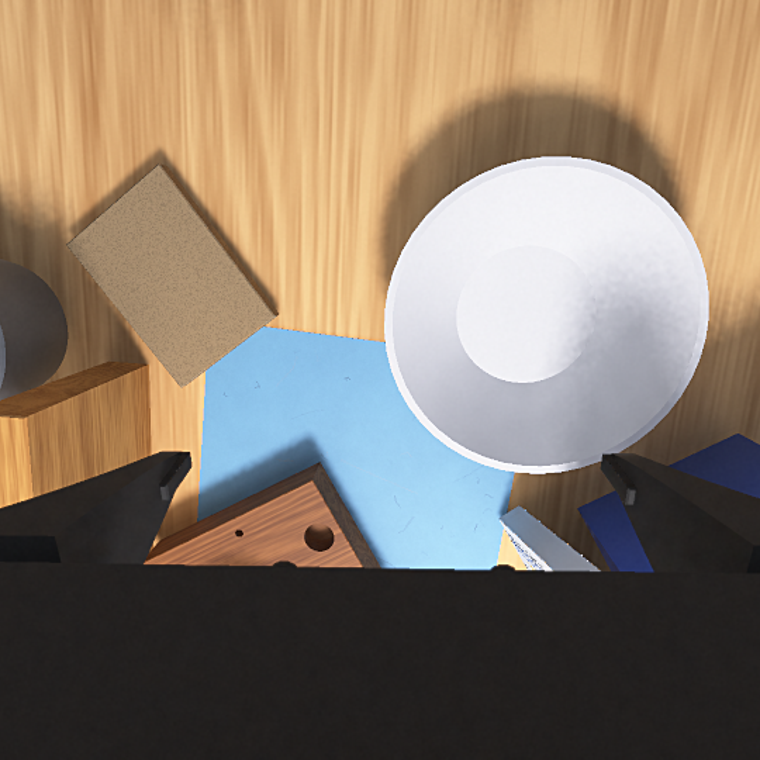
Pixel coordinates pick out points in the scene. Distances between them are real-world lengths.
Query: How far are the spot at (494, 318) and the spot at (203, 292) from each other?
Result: 6.9 inches
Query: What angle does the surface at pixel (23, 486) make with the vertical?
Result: 88°
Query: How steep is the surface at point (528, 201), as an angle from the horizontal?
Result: 49°
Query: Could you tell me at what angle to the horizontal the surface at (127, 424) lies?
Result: 90°
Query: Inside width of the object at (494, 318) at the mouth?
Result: 6.1 inches
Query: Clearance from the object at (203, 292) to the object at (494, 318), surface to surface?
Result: 3.0 inches
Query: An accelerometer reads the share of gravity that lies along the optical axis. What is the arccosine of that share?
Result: 13°
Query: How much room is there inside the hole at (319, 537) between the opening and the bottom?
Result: 0.6 inches
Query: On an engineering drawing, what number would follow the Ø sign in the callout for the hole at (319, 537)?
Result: 0.7 inches
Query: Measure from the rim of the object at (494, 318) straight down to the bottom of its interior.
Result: 1.7 inches
